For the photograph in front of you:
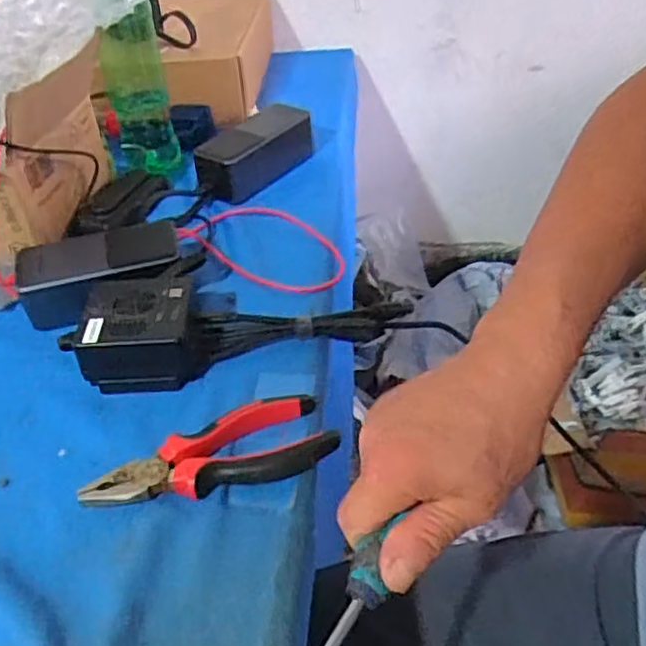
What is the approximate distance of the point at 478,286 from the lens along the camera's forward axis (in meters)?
1.149

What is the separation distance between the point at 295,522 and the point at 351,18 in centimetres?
76.5

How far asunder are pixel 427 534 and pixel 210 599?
0.131 metres

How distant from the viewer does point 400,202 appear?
113.8 centimetres

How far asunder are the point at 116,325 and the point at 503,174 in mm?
830

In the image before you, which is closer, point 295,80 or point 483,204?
point 295,80

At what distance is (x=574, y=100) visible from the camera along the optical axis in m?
1.046

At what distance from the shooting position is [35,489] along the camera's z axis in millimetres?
423

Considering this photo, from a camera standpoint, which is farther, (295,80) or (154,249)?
(295,80)

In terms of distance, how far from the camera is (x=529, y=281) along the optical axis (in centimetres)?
35.3

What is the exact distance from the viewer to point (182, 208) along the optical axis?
642mm

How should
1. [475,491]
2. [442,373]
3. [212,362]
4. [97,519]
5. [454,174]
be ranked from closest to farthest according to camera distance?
[475,491] → [442,373] → [97,519] → [212,362] → [454,174]

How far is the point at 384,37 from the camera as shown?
3.156 feet

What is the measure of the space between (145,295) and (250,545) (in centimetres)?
20.1

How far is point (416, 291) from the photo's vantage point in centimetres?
113.0

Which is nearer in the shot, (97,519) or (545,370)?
(545,370)

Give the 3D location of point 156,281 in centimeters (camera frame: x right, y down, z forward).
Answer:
(-12.5, -3.1, 50.3)

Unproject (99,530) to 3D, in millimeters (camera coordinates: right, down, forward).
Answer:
(-134, 124, 396)

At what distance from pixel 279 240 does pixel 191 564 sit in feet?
1.098

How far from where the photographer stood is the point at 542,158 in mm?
1115

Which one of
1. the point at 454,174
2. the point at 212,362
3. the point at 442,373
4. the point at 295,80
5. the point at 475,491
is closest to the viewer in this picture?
the point at 475,491

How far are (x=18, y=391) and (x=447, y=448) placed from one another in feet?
1.090

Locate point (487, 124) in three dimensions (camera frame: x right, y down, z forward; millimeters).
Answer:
(249, -302, 1072)
